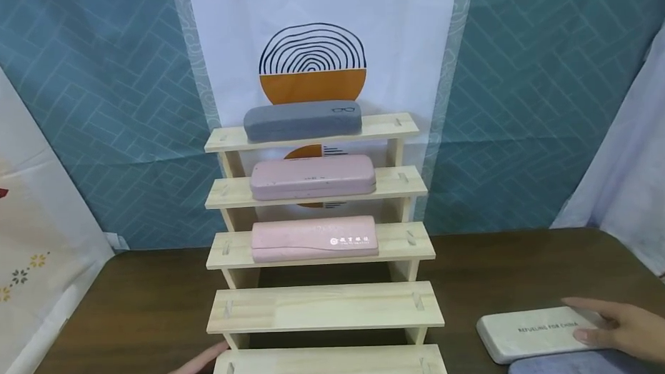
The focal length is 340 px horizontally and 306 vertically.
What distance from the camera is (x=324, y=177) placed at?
434 millimetres

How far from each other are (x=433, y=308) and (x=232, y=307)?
26.1cm

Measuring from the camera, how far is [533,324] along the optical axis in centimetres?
48.6

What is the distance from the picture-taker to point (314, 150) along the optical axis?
22.68 inches

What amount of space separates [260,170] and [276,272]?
10.14 inches

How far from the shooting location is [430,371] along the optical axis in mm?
416

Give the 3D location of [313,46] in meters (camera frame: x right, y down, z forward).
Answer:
(-0.028, -0.213, 0.475)

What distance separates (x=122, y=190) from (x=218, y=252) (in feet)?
0.854

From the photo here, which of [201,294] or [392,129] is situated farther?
[201,294]

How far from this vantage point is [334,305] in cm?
43.8

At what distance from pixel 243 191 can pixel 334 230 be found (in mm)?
143

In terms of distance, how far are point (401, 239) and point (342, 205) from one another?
211 millimetres

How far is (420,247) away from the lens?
0.442 meters

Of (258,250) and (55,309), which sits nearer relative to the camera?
(258,250)

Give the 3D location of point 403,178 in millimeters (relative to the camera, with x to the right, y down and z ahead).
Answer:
(96, -12, 474)

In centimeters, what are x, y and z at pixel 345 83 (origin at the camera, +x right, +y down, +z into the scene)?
(1.8, -16.6, 50.4)

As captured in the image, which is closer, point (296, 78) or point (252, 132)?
point (252, 132)

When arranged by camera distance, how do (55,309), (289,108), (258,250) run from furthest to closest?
(55,309) > (289,108) > (258,250)

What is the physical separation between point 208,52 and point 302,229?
294 mm

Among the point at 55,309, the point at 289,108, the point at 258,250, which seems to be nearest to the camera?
the point at 258,250

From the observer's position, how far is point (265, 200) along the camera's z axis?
447 mm

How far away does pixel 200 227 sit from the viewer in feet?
2.199

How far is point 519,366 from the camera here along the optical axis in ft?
1.455
